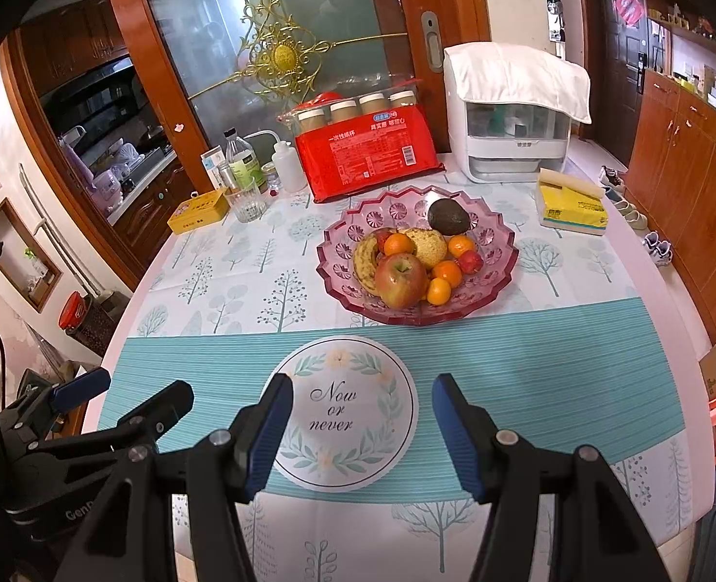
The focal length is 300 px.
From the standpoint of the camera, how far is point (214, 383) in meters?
0.39

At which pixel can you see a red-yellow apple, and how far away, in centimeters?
[401, 279], 33.8 centimeters

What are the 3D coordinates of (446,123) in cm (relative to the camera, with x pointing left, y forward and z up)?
(-21.9, 63.5, 42.2)

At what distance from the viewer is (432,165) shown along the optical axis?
59.7cm

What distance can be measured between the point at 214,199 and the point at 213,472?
0.78 metres

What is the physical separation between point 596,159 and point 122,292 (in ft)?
11.97

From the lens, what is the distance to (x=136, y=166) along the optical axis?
4.203 ft

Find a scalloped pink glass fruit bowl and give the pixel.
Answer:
[497,254]

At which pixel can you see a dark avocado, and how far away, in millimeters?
[449, 216], 399 millimeters

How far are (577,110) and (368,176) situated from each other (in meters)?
0.46

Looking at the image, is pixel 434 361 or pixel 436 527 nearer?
pixel 436 527

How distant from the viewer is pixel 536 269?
40.2 cm

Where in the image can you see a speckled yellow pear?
[429,247]

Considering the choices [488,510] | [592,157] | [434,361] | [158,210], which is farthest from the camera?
[592,157]

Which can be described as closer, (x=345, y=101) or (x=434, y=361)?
(x=434, y=361)

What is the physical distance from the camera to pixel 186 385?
0.452 ft

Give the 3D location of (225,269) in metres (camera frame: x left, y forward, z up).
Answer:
(0.269, 0.558, 0.044)

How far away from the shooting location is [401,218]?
487mm

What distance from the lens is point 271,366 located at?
1.294ft

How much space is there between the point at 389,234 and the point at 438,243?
7.5cm

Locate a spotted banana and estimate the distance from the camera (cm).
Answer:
(364, 261), 41.2 cm

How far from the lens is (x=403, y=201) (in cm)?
48.5
